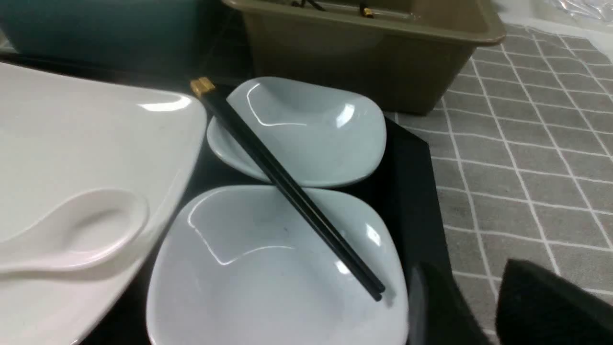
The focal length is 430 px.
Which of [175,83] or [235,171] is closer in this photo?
[235,171]

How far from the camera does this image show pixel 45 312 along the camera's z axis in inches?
8.73

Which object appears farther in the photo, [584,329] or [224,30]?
[224,30]

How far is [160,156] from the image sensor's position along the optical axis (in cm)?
31.6

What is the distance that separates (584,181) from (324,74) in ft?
0.758

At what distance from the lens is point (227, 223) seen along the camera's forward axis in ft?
0.872

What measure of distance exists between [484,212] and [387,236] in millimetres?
95

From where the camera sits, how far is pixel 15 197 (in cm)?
27.7

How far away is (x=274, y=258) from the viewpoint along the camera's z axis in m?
0.265

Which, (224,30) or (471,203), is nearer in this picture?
(471,203)

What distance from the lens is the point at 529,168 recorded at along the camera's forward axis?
359 mm

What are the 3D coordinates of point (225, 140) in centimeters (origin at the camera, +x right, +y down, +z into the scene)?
(-6.5, -2.9, 31.8)

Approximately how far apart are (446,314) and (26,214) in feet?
0.893

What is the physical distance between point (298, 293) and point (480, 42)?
0.226 meters

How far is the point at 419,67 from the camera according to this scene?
356 mm

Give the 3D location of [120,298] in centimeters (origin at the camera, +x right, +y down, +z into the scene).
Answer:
(-10.4, 6.3, 23.4)

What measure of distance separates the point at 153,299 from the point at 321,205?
0.110 m

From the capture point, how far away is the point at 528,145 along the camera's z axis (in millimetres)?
384

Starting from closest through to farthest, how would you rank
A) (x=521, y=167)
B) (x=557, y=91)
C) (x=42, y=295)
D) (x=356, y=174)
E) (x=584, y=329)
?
(x=584, y=329), (x=42, y=295), (x=356, y=174), (x=521, y=167), (x=557, y=91)

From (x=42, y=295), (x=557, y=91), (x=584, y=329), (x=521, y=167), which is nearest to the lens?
(x=584, y=329)

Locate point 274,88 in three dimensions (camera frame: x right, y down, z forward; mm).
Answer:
(-35, -78, 367)

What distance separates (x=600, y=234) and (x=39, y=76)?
450mm

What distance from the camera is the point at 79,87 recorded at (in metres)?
0.356
